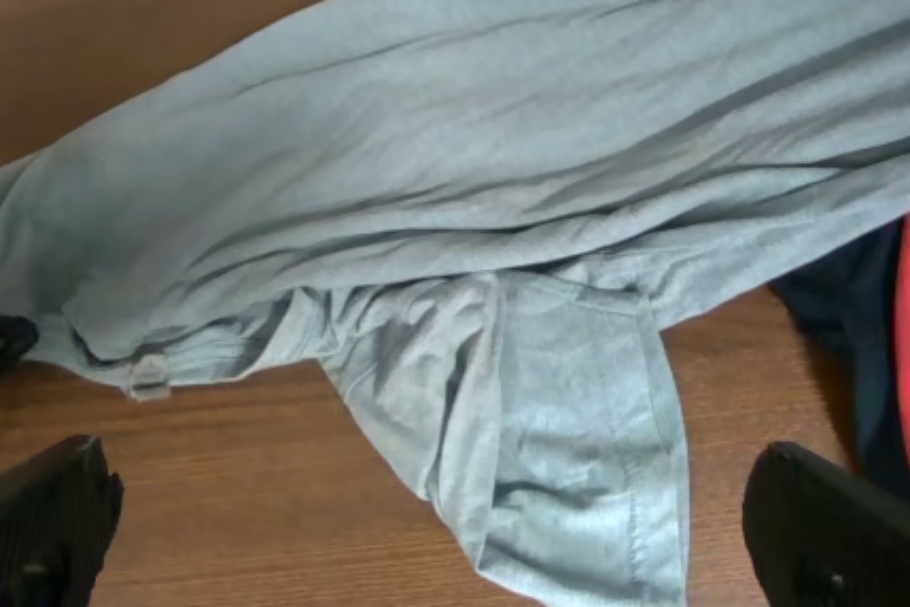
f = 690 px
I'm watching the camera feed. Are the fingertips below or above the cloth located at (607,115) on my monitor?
below
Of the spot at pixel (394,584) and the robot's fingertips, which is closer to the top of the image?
the robot's fingertips
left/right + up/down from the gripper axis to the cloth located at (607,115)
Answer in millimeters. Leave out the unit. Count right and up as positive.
92, -28
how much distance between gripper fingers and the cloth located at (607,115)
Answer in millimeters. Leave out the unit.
297
